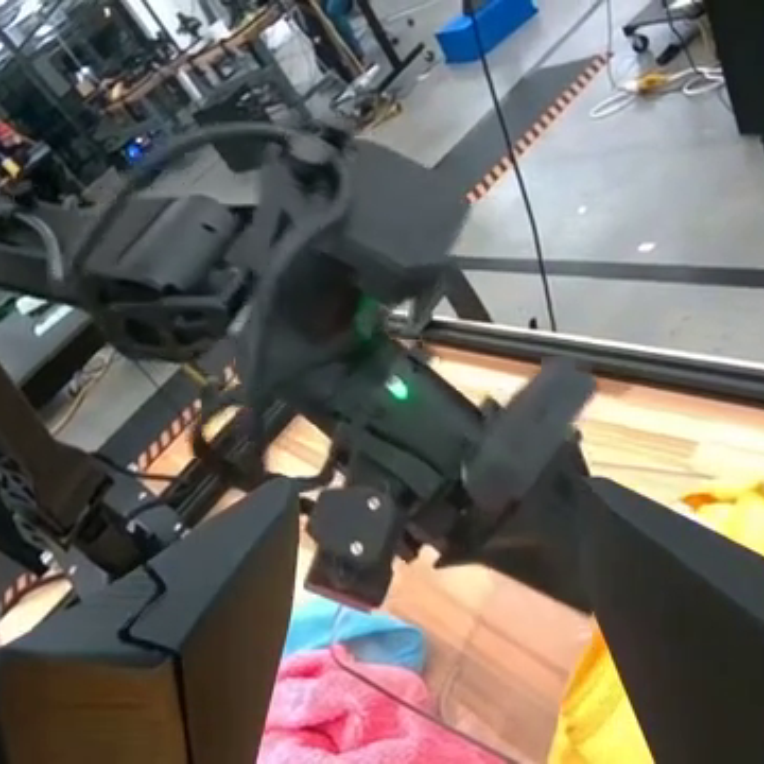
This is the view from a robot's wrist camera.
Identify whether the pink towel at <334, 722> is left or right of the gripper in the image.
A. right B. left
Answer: B
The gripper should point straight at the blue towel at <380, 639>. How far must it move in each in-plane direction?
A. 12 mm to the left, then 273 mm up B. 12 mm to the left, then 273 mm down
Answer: B
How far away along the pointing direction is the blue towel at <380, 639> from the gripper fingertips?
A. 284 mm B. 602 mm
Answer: A
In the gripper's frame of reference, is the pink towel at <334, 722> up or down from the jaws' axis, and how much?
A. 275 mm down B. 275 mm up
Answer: A
